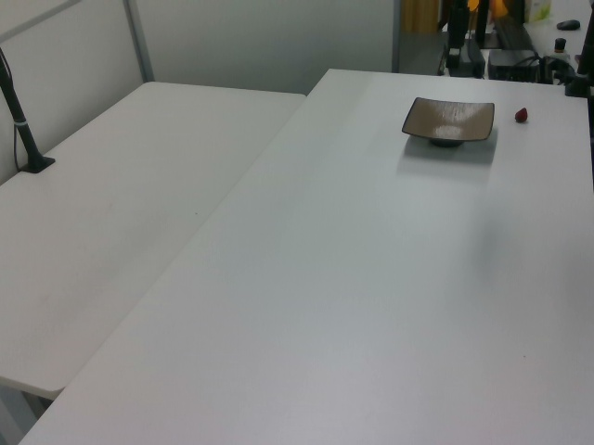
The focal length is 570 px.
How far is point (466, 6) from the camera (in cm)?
97.4
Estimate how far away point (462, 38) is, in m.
0.967
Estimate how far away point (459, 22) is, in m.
0.959
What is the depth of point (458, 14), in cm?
95.4
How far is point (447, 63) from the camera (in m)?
1.018
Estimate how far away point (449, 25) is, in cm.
99.7
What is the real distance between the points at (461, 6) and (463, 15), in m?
0.032
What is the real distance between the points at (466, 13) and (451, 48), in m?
0.065
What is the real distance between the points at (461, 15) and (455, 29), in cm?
2.4
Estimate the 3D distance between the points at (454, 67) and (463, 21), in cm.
8.6
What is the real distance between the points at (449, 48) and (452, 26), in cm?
4.8
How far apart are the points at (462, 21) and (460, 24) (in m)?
0.010
